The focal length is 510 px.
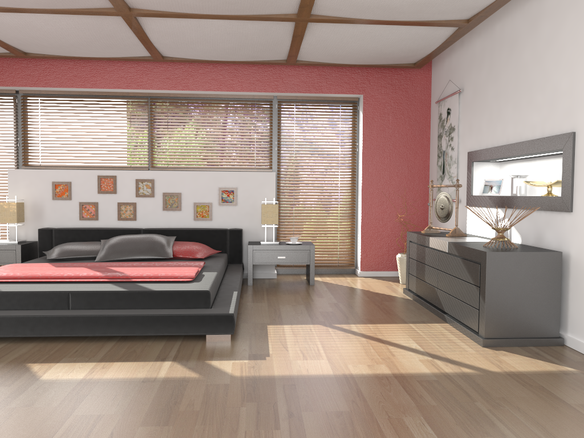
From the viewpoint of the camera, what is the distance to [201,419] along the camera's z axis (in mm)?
2157

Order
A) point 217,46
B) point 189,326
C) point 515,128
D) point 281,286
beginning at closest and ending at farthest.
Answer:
point 189,326 < point 515,128 < point 217,46 < point 281,286

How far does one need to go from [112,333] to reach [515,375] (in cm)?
240

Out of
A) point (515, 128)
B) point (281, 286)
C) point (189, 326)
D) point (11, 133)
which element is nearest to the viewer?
point (189, 326)

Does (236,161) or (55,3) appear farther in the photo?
(236,161)

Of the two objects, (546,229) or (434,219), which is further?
(434,219)

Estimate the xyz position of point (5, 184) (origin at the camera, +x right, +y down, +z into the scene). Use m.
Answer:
(-3.29, -0.40, 5.80)

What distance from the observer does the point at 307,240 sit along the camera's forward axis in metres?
6.04

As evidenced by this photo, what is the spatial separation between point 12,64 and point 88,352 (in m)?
3.95

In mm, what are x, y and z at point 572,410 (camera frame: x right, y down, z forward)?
(1264, 863, 2280)

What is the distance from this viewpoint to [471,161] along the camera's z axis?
4711mm

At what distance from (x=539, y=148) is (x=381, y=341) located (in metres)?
1.77

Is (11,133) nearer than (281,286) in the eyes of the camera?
No

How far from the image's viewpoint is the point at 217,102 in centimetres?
592

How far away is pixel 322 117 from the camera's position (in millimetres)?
5972

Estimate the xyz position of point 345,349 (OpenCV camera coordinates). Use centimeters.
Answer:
(33, 81, 313)

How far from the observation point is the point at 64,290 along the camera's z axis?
3371 millimetres

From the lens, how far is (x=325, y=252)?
20.0 feet

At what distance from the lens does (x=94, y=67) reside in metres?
5.57

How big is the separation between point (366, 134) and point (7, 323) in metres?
4.10

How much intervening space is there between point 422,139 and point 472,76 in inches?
48.0

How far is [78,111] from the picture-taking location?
5.82 m

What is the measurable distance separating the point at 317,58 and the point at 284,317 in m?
2.79
